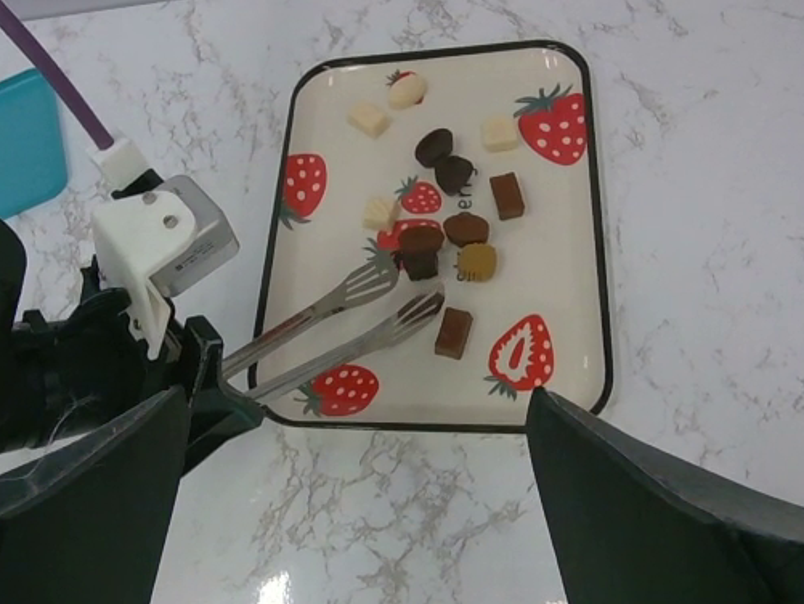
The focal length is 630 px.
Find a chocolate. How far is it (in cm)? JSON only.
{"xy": [454, 326], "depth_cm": 46.3}
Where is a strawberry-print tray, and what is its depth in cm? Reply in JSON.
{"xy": [541, 330], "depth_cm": 46.3}
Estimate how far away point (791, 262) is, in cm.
44.8
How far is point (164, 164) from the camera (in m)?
0.610
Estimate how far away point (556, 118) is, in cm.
53.3
